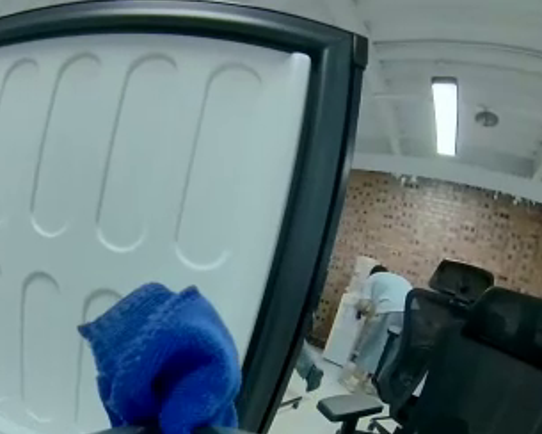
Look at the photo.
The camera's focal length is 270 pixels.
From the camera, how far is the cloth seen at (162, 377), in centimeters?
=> Somewhere near 6.5 cm.
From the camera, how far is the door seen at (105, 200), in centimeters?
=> Somewhere near 16.2 cm.
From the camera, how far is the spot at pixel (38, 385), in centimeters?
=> Somewhere near 13.6 cm.
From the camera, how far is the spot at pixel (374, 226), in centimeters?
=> Somewhere near 363.4 cm.
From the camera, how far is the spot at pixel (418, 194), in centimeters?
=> Somewhere near 344.9 cm.
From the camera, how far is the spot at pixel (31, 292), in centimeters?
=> Somewhere near 14.5 cm.
